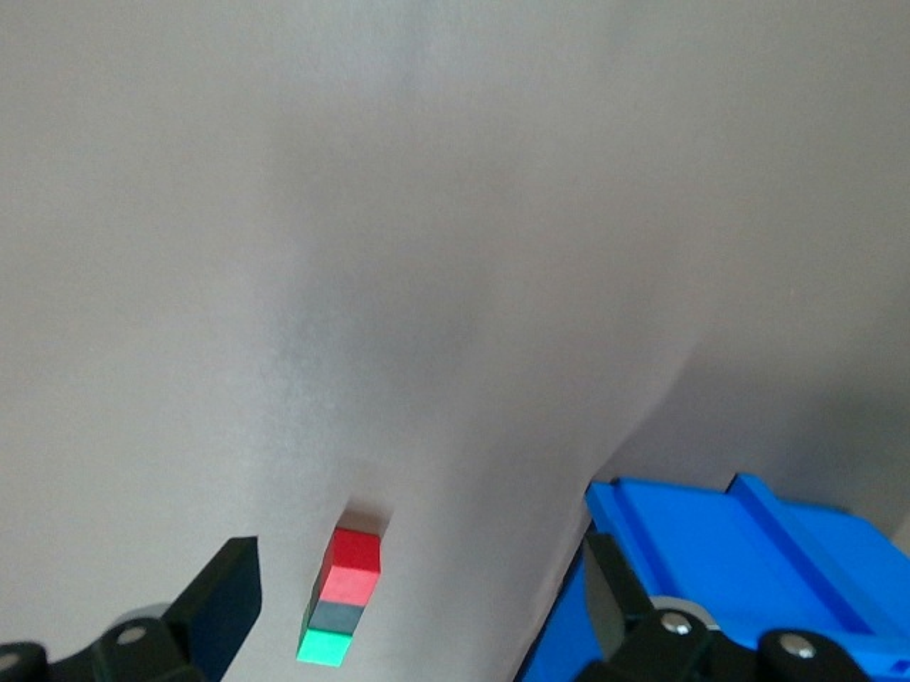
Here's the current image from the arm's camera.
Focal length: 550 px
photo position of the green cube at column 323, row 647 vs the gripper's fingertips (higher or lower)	Lower
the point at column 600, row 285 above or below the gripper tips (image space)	Above
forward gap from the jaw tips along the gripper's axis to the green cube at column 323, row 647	22.5 centimetres
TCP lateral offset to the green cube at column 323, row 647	Left by 8.8 centimetres
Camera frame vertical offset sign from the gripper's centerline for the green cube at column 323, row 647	Down
